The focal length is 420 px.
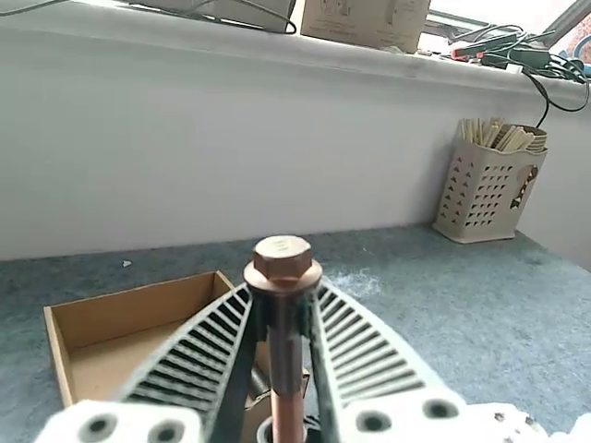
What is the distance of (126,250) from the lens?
503mm

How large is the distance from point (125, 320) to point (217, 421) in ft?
1.058

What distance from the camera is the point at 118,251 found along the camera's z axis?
1.635 feet

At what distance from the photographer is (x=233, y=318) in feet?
0.360

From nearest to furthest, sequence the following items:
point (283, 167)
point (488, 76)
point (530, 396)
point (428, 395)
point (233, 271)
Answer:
point (428, 395), point (530, 396), point (233, 271), point (283, 167), point (488, 76)

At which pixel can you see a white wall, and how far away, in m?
[184,138], 0.476 m

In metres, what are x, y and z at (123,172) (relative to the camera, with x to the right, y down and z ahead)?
(-0.191, -0.055, 0.465)

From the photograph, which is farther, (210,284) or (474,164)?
(474,164)

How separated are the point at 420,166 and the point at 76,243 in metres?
0.496

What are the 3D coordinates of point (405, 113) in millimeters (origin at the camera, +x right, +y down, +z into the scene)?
(158, -155, 596)

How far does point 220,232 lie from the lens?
0.554 metres

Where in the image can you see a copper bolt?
(283, 267)

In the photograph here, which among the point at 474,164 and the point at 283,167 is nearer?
the point at 283,167

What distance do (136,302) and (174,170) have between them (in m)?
0.179

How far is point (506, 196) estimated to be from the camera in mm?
669

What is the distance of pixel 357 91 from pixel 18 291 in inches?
17.58

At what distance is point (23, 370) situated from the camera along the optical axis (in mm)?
331

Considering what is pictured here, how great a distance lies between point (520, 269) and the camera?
2.055ft

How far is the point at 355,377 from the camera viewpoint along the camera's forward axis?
85 mm

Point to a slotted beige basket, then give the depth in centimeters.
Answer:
(489,180), 63.5 centimeters
